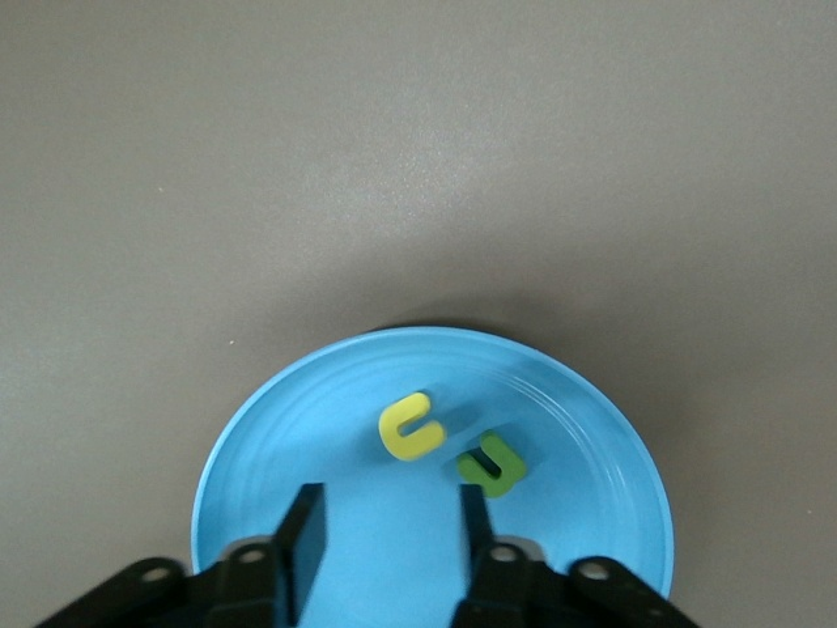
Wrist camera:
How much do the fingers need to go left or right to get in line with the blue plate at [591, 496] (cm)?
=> Right: 8.2 cm.
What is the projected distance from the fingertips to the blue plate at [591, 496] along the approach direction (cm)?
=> 4.9 cm.
